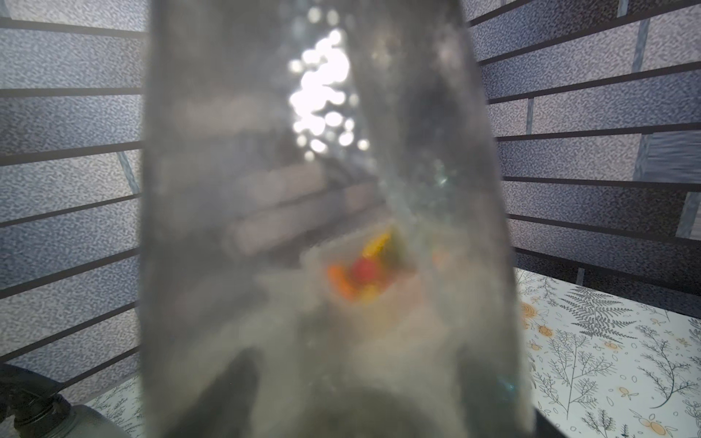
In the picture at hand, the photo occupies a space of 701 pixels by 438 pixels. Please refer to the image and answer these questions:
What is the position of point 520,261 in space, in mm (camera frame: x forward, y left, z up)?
(649, -437, -108)

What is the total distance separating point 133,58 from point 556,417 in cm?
81.8

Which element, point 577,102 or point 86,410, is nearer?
point 86,410

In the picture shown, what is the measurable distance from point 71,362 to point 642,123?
3.531 ft

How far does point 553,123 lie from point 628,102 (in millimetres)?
107

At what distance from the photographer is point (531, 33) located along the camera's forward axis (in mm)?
504

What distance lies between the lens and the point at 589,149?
490 millimetres

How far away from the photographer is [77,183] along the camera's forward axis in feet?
1.341

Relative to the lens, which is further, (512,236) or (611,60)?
(512,236)

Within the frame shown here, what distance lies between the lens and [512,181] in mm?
612

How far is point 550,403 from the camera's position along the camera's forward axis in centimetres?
31.7

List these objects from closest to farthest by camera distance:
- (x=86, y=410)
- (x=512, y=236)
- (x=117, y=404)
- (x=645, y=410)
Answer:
(x=86, y=410) → (x=645, y=410) → (x=117, y=404) → (x=512, y=236)

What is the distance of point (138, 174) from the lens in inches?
18.01

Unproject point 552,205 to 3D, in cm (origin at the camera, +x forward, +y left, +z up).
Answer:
(56.2, -45.3, 2.6)

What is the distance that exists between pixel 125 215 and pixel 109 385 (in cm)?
30.4

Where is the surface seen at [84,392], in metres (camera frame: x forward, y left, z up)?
(0.445, 0.489, -0.297)

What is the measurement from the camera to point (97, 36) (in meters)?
0.403

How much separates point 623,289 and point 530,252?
172 millimetres

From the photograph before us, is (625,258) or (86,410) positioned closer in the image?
(86,410)

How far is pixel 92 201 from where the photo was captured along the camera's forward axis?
0.423 metres

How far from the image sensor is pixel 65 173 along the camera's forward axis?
1.307 feet

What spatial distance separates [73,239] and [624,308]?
96.1 cm

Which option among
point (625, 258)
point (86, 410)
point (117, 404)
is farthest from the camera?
point (625, 258)
